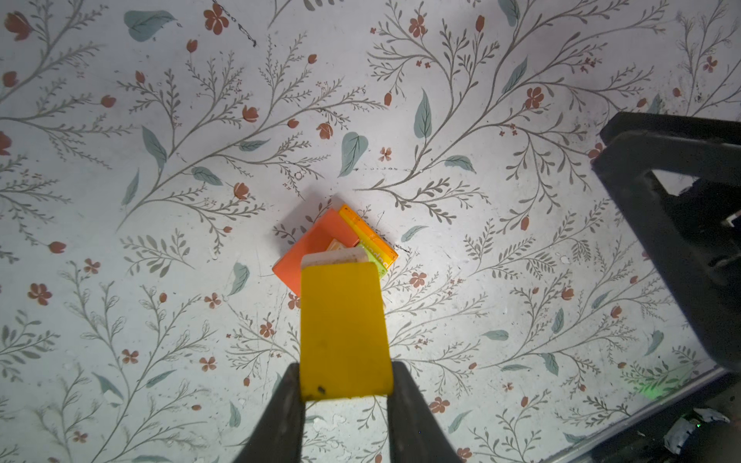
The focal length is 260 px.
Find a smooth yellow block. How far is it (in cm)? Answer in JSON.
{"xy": [345, 357], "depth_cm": 8.3}
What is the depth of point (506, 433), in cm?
26.3
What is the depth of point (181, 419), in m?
0.231
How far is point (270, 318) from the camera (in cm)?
22.1
